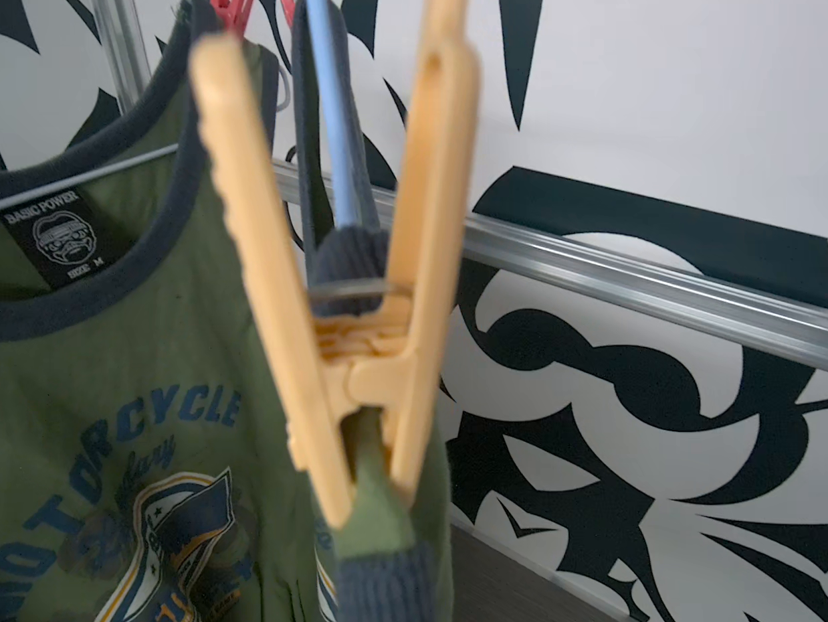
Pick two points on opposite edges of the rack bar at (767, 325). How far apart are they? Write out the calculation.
Physical size: about 3.9 cm
Edge pixels: (760, 349), (776, 296)
Size in the image = sqrt((776 - 760)^2 + (349 - 296)^2) = 55 px
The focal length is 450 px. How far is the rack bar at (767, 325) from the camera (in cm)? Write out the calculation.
Depth = focal length * physical size / size in the image = 450 * 3.9 / 55 = 31.9 cm
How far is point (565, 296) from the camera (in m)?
0.43
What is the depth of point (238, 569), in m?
0.42
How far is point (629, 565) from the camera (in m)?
0.56
